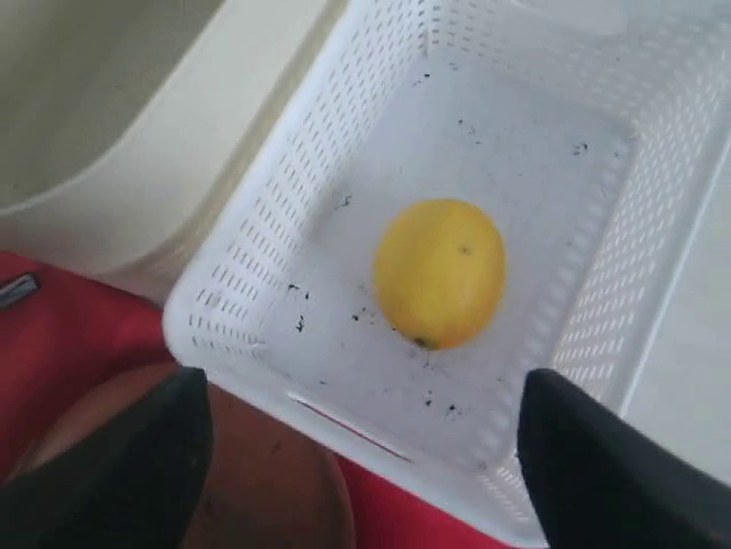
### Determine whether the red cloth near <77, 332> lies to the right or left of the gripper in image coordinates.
Left

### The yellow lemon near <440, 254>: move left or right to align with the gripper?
Left

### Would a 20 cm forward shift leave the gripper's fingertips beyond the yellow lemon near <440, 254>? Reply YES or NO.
YES

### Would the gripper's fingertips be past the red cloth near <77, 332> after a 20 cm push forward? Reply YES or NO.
YES

